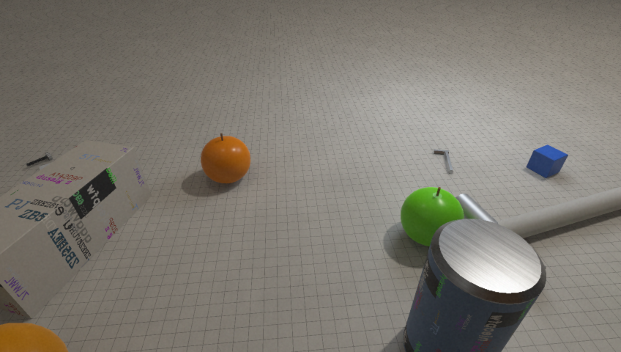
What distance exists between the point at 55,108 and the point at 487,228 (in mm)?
751

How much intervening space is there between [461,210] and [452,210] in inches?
0.63

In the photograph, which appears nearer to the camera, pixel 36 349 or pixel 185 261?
pixel 36 349

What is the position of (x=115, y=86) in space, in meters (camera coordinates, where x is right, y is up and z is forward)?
(-0.416, 0.191, 0.732)

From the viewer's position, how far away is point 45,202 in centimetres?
32.2

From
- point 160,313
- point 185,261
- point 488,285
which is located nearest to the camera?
point 488,285

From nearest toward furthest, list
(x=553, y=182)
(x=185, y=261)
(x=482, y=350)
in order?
(x=482, y=350) < (x=185, y=261) < (x=553, y=182)

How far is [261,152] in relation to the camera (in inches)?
20.67

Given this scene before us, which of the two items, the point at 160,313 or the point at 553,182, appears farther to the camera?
the point at 553,182

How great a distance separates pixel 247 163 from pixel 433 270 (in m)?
0.292

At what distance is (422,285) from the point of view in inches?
9.28

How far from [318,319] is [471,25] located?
3.766ft

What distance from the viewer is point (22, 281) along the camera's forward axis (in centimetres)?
29.5

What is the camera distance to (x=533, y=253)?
0.691 ft

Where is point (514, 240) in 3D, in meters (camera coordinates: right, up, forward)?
(0.130, -0.041, 0.219)

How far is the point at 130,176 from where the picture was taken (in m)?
0.402

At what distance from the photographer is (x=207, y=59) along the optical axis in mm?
864

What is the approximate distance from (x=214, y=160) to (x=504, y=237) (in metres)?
0.323

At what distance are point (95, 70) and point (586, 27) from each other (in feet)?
4.697

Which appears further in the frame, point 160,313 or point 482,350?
point 160,313

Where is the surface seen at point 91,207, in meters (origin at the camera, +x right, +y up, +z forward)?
(-0.226, -0.032, 0.353)

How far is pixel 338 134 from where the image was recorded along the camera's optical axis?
1.858 ft

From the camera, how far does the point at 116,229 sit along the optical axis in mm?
392
